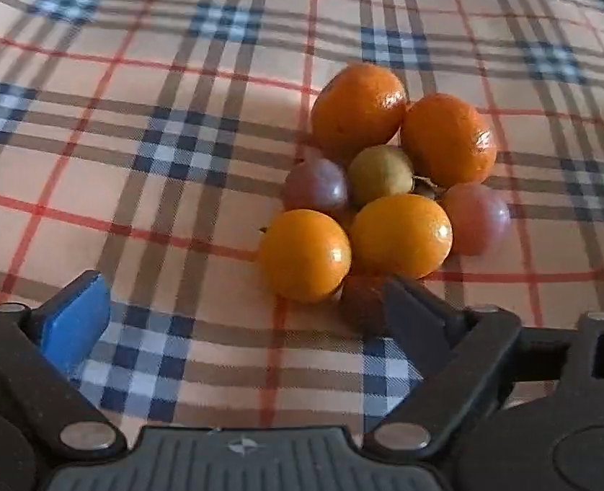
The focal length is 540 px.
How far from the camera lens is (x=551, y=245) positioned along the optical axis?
8.49 inches

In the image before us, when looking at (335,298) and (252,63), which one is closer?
(335,298)

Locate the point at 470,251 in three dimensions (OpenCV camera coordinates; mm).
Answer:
(65, 4, 200)

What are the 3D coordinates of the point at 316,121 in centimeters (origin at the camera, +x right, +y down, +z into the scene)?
(0.6, -5.2, 22.4)

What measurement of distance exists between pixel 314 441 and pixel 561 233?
194 mm

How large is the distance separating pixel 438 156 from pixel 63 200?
0.15 meters

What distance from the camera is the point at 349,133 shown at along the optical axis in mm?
216

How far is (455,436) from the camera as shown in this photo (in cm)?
6.9

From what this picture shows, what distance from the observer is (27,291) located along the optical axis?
0.18m

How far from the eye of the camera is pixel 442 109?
20.7 cm

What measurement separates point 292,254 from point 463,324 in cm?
8.3

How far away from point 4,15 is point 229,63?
0.452 ft

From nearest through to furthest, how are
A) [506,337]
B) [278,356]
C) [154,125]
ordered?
[506,337]
[278,356]
[154,125]

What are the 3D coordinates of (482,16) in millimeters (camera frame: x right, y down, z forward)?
(124, -147, 321)

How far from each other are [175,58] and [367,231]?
0.14 metres

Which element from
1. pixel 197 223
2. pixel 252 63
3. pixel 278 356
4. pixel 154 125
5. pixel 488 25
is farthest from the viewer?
pixel 488 25

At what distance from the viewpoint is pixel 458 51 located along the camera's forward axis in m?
0.29

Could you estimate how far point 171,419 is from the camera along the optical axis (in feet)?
0.53

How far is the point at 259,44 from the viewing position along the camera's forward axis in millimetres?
276

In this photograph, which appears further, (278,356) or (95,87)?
(95,87)

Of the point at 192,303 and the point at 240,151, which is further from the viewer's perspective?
the point at 240,151

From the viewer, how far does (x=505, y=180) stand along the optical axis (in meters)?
0.23

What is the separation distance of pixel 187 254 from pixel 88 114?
88mm
